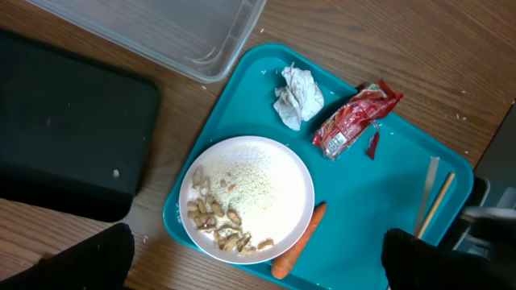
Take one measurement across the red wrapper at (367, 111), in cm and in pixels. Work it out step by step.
Actual size ≈ 11.5 cm
Edge pixels: (336, 157), (385, 85)
Apparent size = √((385 − 336)² + (157 − 85)²) = 87 px
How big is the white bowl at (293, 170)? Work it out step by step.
Actual size ≈ 18.6 cm
Edge pixels: (179, 200), (314, 200)
Apparent size = 314 − 179 = 135 px
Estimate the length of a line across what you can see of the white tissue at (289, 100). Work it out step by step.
Actual size ≈ 6.1 cm
Edge pixels: (277, 112), (313, 79)
Apparent size = √((313 − 277)² + (112 − 79)²) = 49 px
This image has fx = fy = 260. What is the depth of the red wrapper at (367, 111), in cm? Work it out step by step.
Depth = focal length × actual size ÷ apparent size = 260 × 11.5 ÷ 87 = 34.4 cm
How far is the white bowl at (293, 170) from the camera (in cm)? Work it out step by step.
Depth = focal length × actual size ÷ apparent size = 260 × 18.6 ÷ 135 = 35.8 cm
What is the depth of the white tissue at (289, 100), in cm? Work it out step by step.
Depth = focal length × actual size ÷ apparent size = 260 × 6.1 ÷ 49 = 32.4 cm
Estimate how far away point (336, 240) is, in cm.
40.8
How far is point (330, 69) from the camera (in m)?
0.365
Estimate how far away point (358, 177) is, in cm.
39.5
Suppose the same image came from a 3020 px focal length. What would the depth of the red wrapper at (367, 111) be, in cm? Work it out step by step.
Depth = focal length × actual size ÷ apparent size = 3020 × 11.5 ÷ 87 = 399.2 cm
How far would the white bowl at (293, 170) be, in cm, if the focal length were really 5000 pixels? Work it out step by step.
Depth = focal length × actual size ÷ apparent size = 5000 × 18.6 ÷ 135 = 688.9 cm
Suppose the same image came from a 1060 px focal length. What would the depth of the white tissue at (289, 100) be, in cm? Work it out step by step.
Depth = focal length × actual size ÷ apparent size = 1060 × 6.1 ÷ 49 = 132.0 cm
